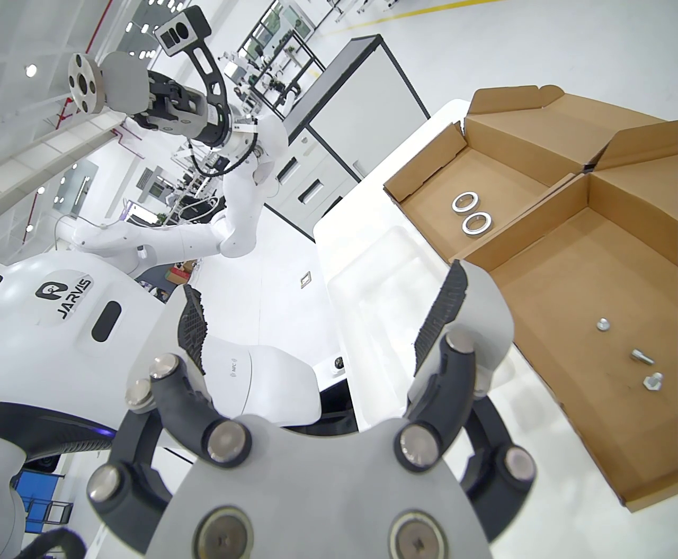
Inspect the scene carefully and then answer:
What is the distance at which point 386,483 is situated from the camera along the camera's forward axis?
0.051 meters

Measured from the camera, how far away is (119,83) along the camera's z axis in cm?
24.5

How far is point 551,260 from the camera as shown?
1.143 feet

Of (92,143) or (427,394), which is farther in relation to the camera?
(92,143)

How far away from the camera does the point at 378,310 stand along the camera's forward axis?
54.3cm

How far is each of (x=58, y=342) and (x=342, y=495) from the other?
417mm

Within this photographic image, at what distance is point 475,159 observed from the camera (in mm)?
543

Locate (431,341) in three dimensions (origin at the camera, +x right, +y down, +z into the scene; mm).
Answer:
(37, 24, 84)

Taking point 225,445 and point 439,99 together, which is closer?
point 225,445

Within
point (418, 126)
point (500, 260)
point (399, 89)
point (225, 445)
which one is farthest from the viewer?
point (418, 126)

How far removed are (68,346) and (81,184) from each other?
6.882 m

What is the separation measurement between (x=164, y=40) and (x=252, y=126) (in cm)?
14.2

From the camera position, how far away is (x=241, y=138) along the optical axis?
382 millimetres

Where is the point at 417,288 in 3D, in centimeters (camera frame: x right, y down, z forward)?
(18.9, 3.6, 49.6)

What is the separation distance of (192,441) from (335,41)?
5.594m

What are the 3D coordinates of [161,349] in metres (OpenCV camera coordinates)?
(-0.055, 0.027, 0.088)

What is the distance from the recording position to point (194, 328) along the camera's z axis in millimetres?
103

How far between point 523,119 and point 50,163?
6.128 m

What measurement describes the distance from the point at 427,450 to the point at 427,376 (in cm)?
2.4

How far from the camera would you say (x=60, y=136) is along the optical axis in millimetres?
4285

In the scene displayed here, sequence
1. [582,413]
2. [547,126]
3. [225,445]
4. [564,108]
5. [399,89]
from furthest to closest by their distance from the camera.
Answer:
[399,89] > [564,108] > [547,126] > [582,413] > [225,445]

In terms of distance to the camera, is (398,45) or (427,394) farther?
(398,45)

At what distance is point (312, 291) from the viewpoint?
2175 millimetres
